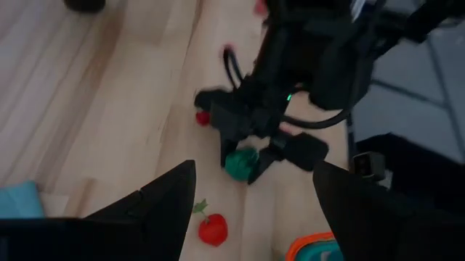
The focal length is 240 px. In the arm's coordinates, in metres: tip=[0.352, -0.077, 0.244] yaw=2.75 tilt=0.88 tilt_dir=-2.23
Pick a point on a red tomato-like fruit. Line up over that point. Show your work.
Red tomato-like fruit: pixel (212, 228)
Where the gripper would land: (186, 227)
Gap right in the picture ≈ 0.029 m
Gap up in the picture ≈ -0.003 m
Picture right, in the arm's axes = (cos(yaw), sin(yaw)) = (cos(2.75), sin(2.75)) = (-0.924, 0.382)
Picture up, in the arm's axes = (-sin(yaw), cos(yaw)) = (-0.382, -0.924)
Move = gap right × picture right + gap up × picture up = 0.029 × (-0.924, 0.382) + (-0.003) × (-0.382, -0.924) = (-0.026, 0.014) m
Target = tip + move = (0.352, -0.077) + (-0.026, 0.014) = (0.326, -0.063) m
Distance to move = √((-0.026)² + 0.014²) = 0.030 m
Lined up to begin with (within 0.02 m)? 0.030 ≥ 0.02, so no
